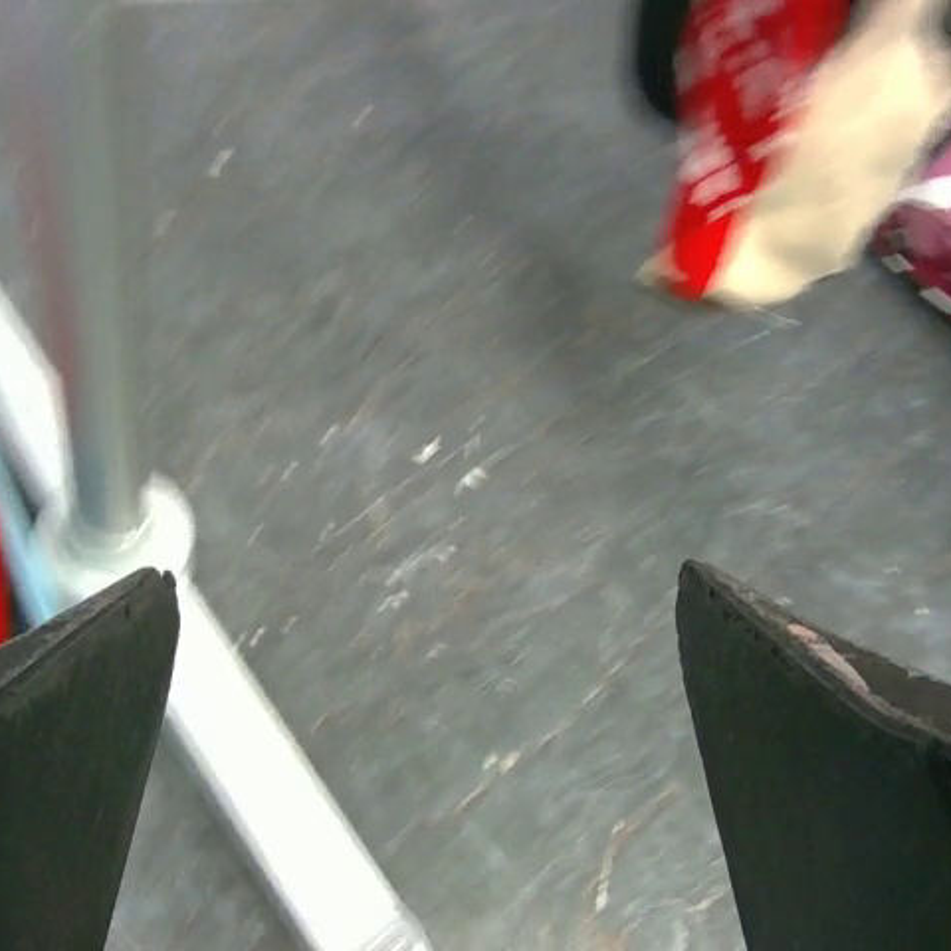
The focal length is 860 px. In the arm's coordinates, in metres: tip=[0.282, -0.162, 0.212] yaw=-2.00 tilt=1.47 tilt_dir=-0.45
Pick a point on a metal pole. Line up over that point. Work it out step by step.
Metal pole: pixel (62, 70)
Where the gripper would land: (315, 808)
Offset right in the image ≈ -0.073 m
Offset up in the image ≈ 0.078 m
Image right, in the arm's axes = (cos(yaw), sin(yaw)) = (cos(-2.00), sin(-2.00)) = (-0.416, -0.909)
Image up, in the arm's axes = (-sin(yaw), cos(yaw)) = (0.909, -0.416)
Move = offset right × image right + offset up × image up = -0.073 × (-0.416, -0.909) + 0.078 × (0.909, -0.416) = (0.101, 0.034) m
Target = tip + move = (0.282, -0.162) + (0.101, 0.034) = (0.383, -0.128) m
Length of the move = √(0.101² + 0.034²) = 0.107 m
Lined up before the move (within 0.02 m)? 0.107 ≥ 0.02, so no
